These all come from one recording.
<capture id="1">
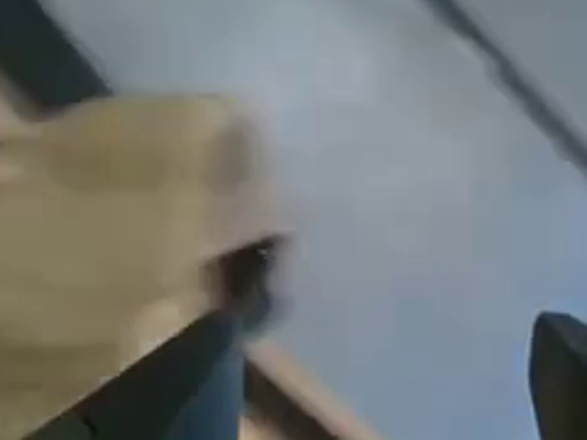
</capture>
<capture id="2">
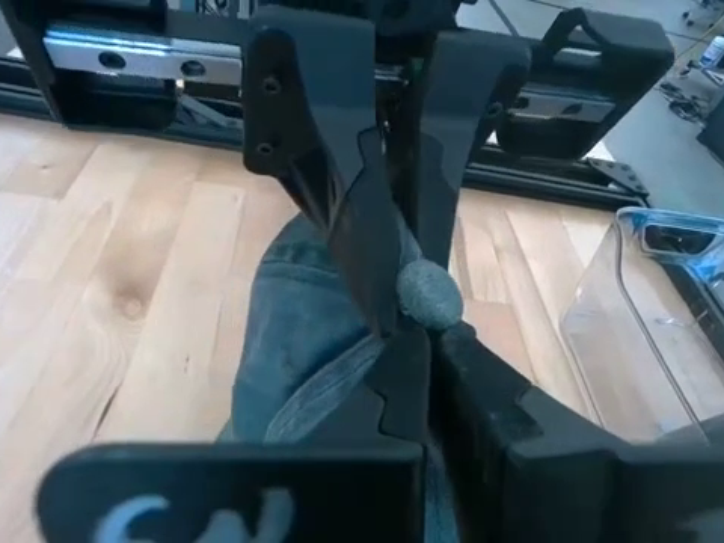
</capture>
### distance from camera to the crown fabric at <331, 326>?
approx. 0.13 m

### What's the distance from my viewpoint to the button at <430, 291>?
approx. 0.11 m

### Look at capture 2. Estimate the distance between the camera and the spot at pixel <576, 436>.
approx. 0.06 m

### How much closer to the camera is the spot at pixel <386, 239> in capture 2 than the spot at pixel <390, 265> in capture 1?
1.44 m

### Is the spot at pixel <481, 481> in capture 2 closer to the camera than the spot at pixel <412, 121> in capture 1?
yep

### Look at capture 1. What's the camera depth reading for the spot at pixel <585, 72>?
approx. 2.01 m

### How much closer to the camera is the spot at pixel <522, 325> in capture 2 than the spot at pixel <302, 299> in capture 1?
1.03 m

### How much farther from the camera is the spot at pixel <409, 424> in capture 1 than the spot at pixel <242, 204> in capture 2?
1.06 m

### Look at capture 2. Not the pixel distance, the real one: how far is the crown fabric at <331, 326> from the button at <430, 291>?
approx. 0.03 m

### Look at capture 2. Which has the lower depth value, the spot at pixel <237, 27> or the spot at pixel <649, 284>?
the spot at pixel <237, 27>

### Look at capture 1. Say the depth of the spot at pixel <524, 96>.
approx. 1.87 m

